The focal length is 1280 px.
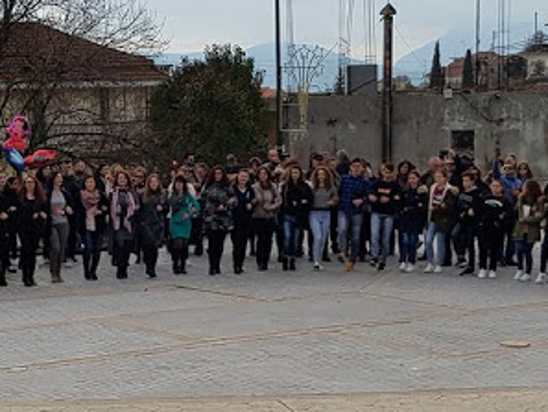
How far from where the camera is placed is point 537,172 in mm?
37796

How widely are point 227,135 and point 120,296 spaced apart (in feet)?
103

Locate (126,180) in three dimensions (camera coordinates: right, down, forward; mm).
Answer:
(-2481, -438, 21522)

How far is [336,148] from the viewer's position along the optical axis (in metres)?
42.0

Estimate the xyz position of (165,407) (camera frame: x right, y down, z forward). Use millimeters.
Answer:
(-1063, 1970, 12463)

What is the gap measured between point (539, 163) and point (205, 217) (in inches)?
720

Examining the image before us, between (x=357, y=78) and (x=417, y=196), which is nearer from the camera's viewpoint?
(x=417, y=196)

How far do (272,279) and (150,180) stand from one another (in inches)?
106

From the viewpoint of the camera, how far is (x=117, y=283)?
69.4 ft

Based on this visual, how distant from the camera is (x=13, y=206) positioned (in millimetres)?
20633

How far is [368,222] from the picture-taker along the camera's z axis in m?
22.9

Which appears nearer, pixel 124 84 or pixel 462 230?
pixel 462 230

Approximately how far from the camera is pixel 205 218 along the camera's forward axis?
22102mm

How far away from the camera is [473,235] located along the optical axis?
2205 centimetres

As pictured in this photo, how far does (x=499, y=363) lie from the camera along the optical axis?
14.7 metres

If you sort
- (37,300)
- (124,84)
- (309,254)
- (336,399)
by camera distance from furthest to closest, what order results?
(124,84)
(309,254)
(37,300)
(336,399)

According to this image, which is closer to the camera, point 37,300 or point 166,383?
point 166,383

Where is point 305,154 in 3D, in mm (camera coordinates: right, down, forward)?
(1018, -1688, 42431)

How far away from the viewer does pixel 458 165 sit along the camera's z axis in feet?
75.0

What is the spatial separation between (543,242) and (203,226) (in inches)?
226

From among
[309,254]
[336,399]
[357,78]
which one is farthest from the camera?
[357,78]

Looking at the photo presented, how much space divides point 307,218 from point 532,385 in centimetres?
937

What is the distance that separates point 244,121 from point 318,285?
105ft
